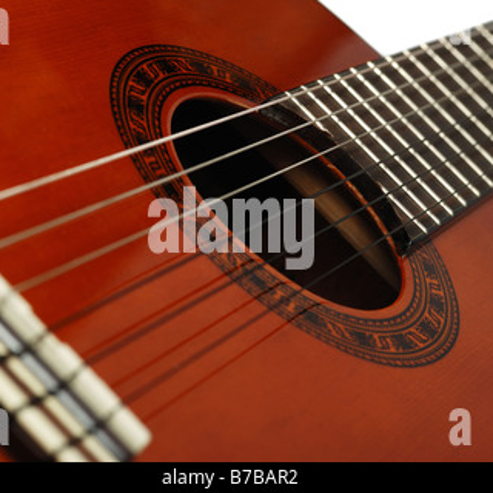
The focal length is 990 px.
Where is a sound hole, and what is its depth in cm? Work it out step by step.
Location: (298, 185)
Edges: (181, 105), (396, 296)
Size in the image = sqrt((396 - 181)**2 + (296 - 105)**2) = 288 px
True size ~ 8.6 cm
Distance from the camera = focal length * true size / size in the image = 990 * 8.6 / 288 = 29.6 cm
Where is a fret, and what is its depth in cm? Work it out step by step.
Location: (379, 165)
Edges: (311, 91), (429, 230)
Size in the image = sqrt((429 - 311)**2 + (230 - 91)**2) = 182 px
True size ~ 5.3 cm
Distance from the camera = focal length * true size / size in the image = 990 * 5.3 / 182 = 28.8 cm
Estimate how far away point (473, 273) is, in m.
0.295
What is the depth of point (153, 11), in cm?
28.8
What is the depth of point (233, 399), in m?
0.222
